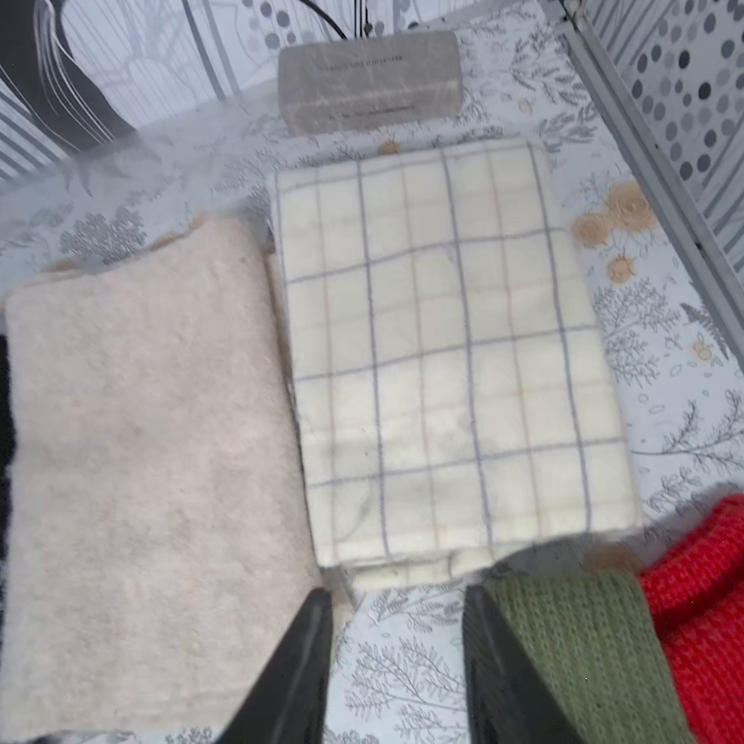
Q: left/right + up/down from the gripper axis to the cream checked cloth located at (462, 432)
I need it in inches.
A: right: 1.6 inches, down: 2.4 inches
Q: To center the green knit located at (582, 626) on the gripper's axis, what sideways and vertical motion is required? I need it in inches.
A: right: 3.9 inches, down: 5.1 inches
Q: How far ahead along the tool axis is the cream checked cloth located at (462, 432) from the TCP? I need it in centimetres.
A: 15.9 centimetres
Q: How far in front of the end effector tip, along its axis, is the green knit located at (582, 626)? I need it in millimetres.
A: 84 millimetres
